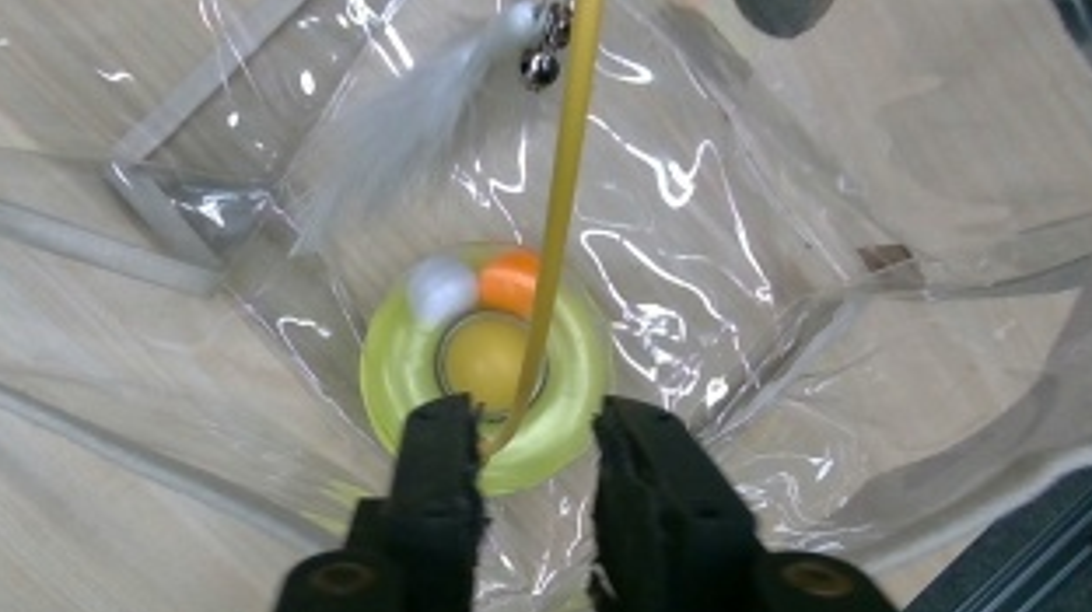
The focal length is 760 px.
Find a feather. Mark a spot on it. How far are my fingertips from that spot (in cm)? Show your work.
Where the fingertips would meet: pixel (531, 456), depth: about 11.2 cm
Feather: pixel (393, 138), depth: about 29.3 cm
Ahead = object depth - fingertip depth = 29.3 - 11.2 = 18.1 cm
Right of the fingertips: about -3.9 cm
Down from the fingertips: about -11.2 cm
Distance = sqrt(ahead^2 + right^2 + down^2) = sqrt(18.1^2 + (-3.9)^2 + (-11.2)^2) = 21.6 cm
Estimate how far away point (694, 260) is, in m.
0.315
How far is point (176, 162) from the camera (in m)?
0.282
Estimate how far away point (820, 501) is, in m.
0.335
